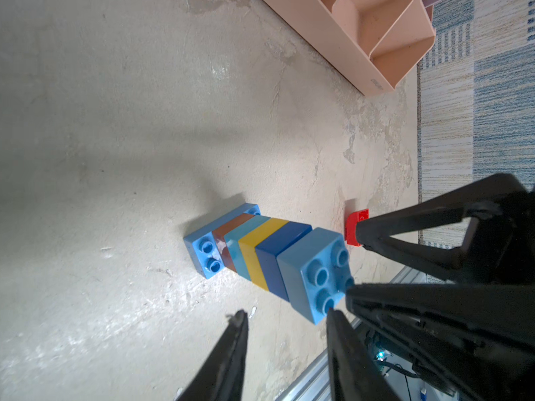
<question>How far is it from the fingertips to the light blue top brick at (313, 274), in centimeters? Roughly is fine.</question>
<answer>2</answer>
